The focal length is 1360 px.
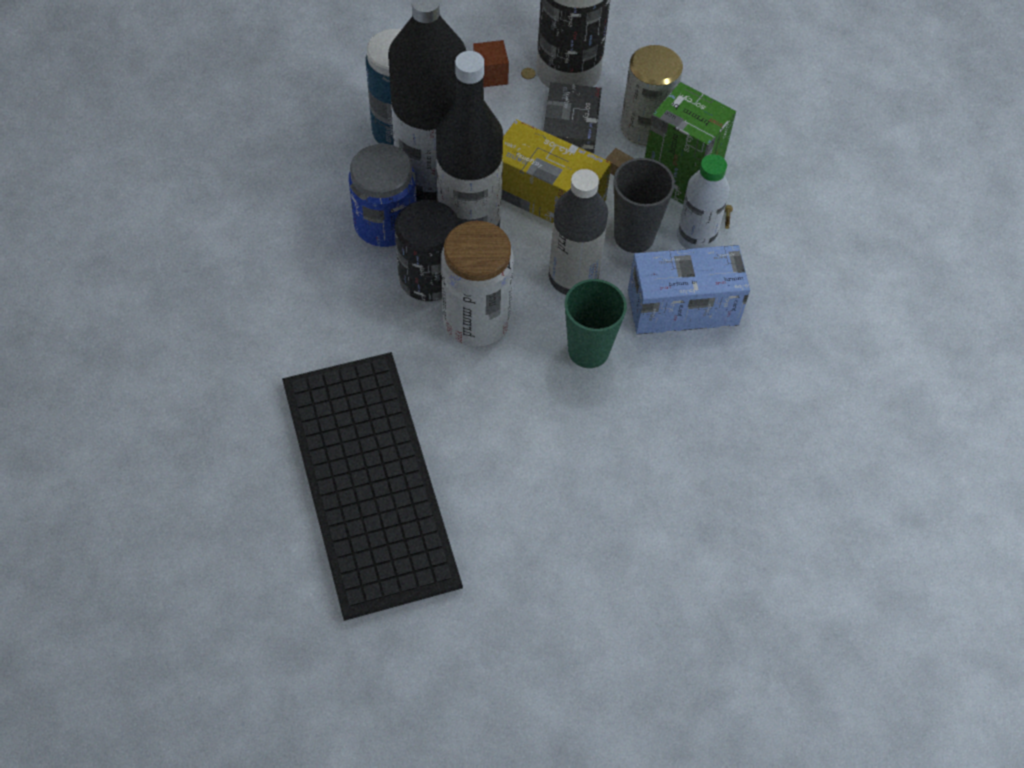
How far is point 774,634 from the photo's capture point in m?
1.442

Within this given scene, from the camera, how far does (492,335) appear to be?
1590 millimetres

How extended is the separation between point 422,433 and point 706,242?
1.404ft

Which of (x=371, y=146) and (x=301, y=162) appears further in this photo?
(x=301, y=162)

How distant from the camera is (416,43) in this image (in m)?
1.482

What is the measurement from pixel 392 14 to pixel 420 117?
0.382m

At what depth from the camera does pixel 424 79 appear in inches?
59.13

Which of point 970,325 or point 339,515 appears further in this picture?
point 970,325

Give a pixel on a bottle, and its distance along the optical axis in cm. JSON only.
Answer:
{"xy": [422, 88], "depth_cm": 151.1}

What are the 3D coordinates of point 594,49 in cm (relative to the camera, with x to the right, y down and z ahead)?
(10.6, -42.9, 175.1)

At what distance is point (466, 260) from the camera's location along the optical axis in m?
1.488

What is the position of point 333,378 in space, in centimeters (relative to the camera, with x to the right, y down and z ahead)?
(-20.4, -0.6, 156.2)

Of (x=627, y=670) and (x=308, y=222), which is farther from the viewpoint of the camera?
(x=308, y=222)

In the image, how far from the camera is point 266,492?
1507 millimetres

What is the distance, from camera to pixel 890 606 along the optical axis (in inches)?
57.54

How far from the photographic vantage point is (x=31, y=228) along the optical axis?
1.675 m

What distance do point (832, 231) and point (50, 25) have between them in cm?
107.5

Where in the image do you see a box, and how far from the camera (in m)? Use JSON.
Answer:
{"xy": [544, 169], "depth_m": 1.649}

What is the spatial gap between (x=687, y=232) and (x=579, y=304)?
191 mm
